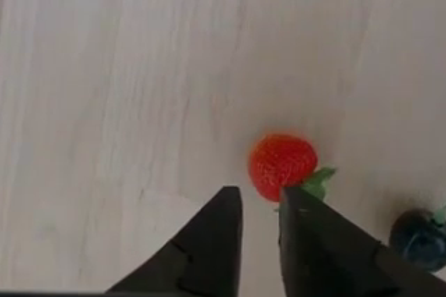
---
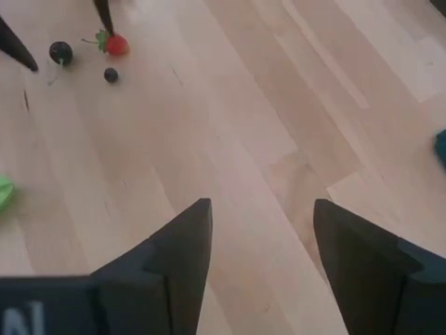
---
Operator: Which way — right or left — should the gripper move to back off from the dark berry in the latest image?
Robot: right
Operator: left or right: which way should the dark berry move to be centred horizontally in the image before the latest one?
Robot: left
